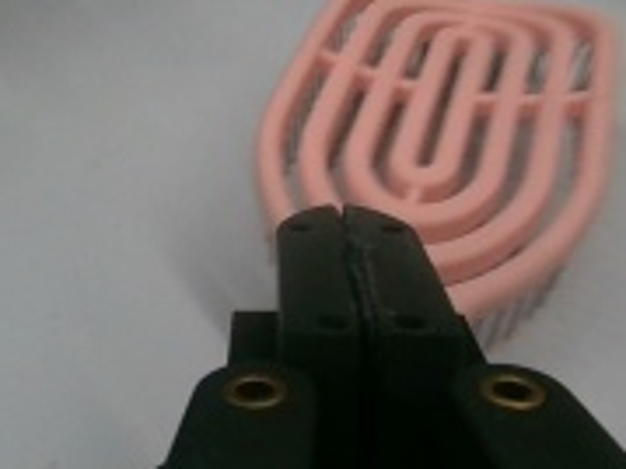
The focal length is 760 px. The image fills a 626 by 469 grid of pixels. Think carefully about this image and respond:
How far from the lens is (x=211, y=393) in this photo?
0.237 ft

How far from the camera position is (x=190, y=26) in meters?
0.25

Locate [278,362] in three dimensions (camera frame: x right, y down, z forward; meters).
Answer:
(-0.004, 0.014, 0.085)

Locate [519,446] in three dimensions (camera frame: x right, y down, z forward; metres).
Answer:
(0.018, 0.018, 0.066)

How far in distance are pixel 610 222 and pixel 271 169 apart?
0.291 feet

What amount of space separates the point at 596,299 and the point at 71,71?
0.17 meters

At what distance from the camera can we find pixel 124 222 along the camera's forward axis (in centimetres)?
19.2

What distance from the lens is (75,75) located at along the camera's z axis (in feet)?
0.77

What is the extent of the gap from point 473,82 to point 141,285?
94 mm

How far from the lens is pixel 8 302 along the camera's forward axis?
0.17 metres

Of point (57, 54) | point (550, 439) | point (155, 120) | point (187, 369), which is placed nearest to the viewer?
point (550, 439)

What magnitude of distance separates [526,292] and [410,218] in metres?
0.03

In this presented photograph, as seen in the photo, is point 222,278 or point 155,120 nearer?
point 222,278

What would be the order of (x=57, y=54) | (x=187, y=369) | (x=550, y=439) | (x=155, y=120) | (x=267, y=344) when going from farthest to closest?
(x=57, y=54) > (x=155, y=120) > (x=187, y=369) > (x=267, y=344) > (x=550, y=439)

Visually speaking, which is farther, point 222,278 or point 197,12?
point 197,12

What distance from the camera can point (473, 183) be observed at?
168 millimetres

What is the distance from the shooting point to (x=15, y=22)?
255 millimetres

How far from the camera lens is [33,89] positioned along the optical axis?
0.23 metres

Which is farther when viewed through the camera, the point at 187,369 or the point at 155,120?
the point at 155,120

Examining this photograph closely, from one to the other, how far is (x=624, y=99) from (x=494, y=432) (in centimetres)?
18.7

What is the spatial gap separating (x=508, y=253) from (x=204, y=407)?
10.6cm

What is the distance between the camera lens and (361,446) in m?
0.08

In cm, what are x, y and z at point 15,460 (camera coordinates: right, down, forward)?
(-5.9, 4.5, 14.7)
